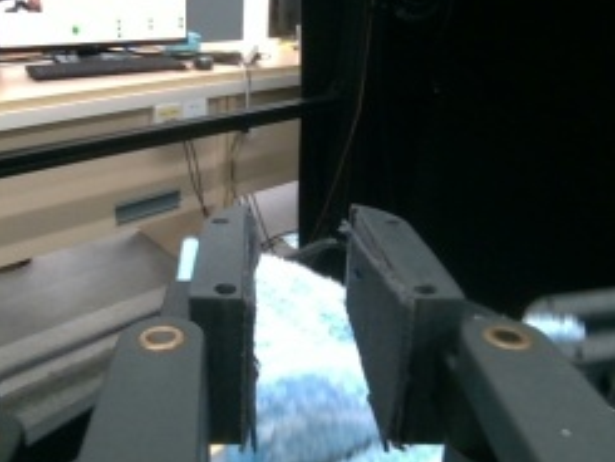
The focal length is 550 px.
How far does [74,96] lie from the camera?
4.118 feet

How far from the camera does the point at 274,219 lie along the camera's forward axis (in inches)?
78.98

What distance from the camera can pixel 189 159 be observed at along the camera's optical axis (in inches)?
61.70

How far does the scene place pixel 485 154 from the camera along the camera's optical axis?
4.677ft

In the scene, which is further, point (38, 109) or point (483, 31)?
point (483, 31)

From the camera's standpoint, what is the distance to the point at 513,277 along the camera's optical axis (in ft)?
4.817

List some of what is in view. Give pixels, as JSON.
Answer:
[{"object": "towel", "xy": [315, 420]}]

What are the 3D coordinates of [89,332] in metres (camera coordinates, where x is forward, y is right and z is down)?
(1.575, -0.657, 0.306)

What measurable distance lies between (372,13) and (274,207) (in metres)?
0.843

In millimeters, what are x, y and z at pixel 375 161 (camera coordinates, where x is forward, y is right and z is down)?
(1523, 179, -190)

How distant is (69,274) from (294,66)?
104.8cm

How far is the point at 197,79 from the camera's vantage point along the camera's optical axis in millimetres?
1471

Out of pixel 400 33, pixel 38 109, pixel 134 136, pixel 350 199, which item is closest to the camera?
pixel 134 136

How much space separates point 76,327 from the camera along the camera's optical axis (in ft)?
5.226

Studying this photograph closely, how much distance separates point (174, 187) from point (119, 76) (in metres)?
0.347

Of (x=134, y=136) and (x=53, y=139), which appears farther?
(x=53, y=139)

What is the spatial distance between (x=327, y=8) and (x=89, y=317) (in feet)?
3.724

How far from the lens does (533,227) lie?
1385mm
